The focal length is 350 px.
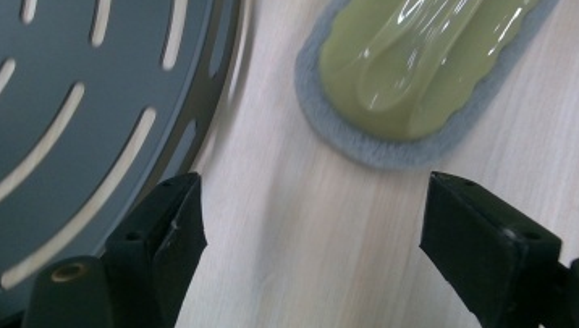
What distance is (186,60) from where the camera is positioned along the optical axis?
6.83 inches

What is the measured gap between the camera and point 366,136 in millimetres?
153

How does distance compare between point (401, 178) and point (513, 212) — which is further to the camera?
point (401, 178)

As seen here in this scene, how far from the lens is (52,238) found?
0.172 m

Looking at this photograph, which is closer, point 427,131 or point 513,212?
point 513,212

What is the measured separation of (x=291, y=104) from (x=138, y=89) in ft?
0.253

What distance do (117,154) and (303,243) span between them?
0.335 feet

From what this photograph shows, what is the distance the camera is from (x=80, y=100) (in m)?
0.175

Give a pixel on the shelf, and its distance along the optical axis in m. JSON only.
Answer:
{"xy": [39, 100], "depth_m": 0.176}

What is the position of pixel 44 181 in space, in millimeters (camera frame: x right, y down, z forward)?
(-125, 9, 174)

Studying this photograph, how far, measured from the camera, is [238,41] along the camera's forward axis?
6.91 inches

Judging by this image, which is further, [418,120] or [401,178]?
[401,178]

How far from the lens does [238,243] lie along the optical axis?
16.9cm

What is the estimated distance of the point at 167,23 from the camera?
0.175 metres

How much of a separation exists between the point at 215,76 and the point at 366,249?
108 millimetres

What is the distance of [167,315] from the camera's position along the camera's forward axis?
74 millimetres

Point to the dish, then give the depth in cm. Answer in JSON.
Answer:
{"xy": [422, 62], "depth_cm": 13.3}

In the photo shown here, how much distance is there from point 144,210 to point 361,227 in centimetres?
11.3

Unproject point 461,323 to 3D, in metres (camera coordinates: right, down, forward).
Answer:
(0.079, 0.074, 0.161)
